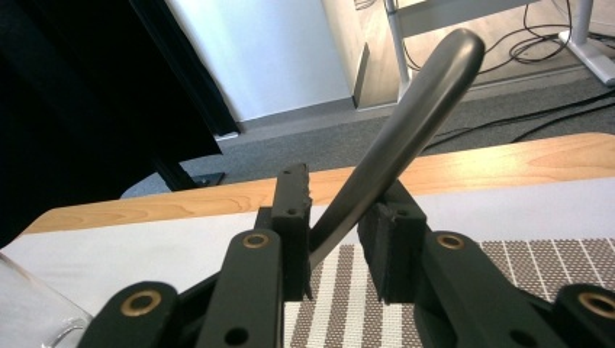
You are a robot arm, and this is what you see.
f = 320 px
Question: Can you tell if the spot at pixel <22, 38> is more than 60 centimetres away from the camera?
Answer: Yes

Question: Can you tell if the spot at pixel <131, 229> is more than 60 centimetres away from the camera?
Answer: No

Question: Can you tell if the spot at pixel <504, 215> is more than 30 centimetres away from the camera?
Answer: No

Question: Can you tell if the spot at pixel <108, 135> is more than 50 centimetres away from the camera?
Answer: Yes

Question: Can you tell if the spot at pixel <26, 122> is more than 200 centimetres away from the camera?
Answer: No

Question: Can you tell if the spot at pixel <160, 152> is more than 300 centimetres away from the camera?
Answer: No

